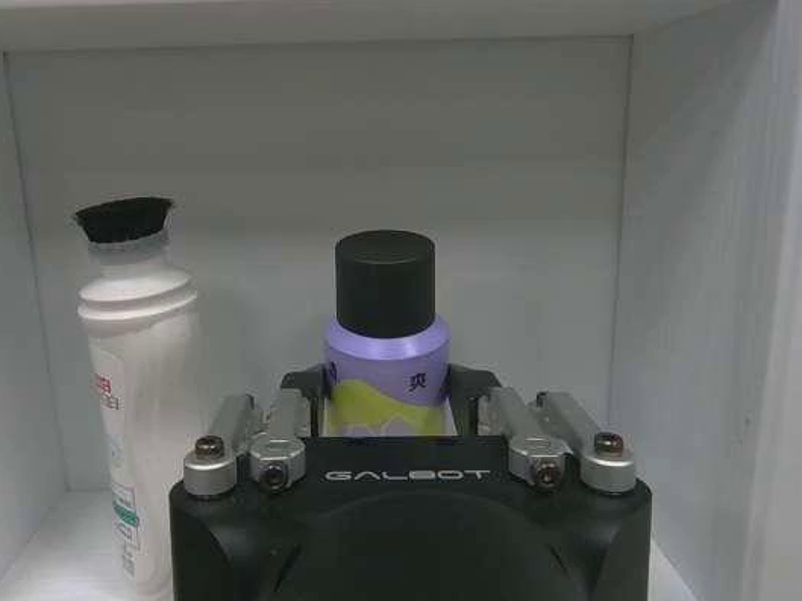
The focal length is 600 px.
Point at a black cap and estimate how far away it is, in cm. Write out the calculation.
Location: (137, 217)
Edge pixels: (82, 227), (168, 213)
Span in the image = √((168 - 82)² + (227 - 213)²) = 87 px
True span ≈ 2.8 cm
Distance from the camera = focal length × true span / span in the image = 600 × 2.8 / 87 = 19.3 cm
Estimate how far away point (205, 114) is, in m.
0.261
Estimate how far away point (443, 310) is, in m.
0.278
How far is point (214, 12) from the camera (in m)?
0.189
